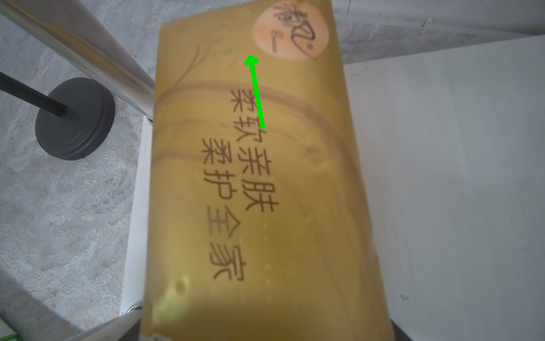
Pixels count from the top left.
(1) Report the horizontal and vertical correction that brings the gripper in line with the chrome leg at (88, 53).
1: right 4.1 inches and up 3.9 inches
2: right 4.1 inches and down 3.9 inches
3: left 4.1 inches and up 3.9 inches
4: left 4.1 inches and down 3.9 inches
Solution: 3
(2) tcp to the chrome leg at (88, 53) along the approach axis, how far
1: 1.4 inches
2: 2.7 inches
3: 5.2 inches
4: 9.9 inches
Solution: 2
